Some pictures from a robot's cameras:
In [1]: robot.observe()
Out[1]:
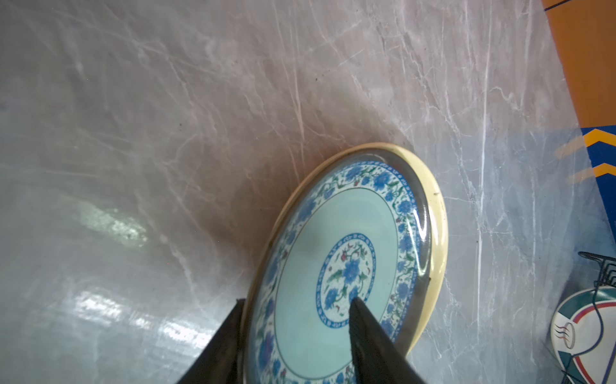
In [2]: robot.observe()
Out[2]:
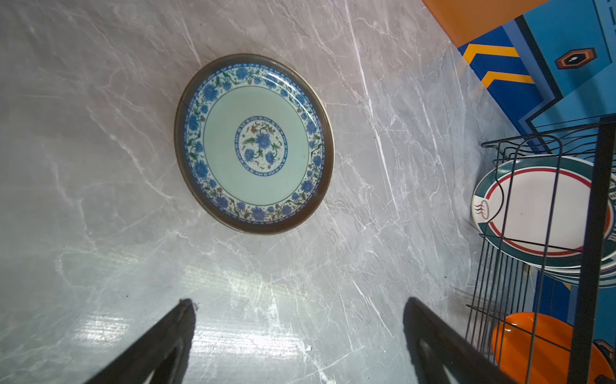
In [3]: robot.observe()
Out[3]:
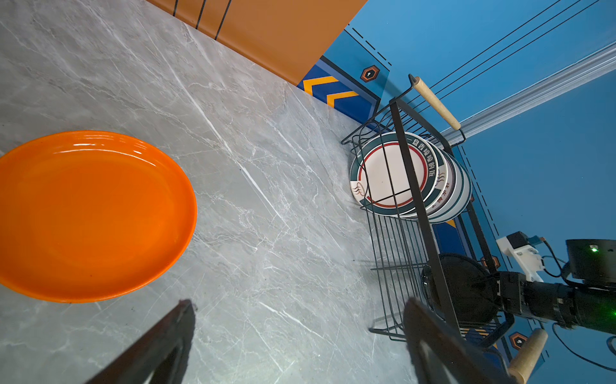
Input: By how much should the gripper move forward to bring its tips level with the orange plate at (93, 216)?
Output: Approximately 113mm
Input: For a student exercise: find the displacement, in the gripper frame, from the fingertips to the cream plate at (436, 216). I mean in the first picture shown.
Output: Right: 101mm, up: 1mm, forward: 69mm
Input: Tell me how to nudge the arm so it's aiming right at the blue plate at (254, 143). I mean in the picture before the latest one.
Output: Left: 41mm, up: 32mm
